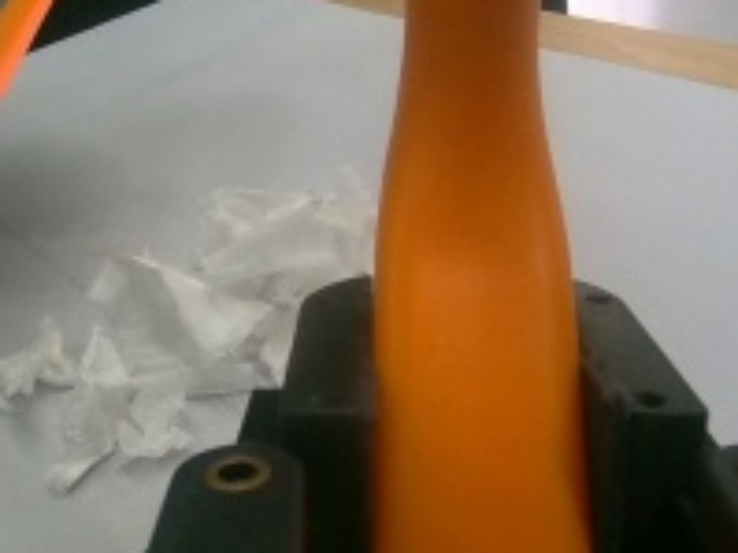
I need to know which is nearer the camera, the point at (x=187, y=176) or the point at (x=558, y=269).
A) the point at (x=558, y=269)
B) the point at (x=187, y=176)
A

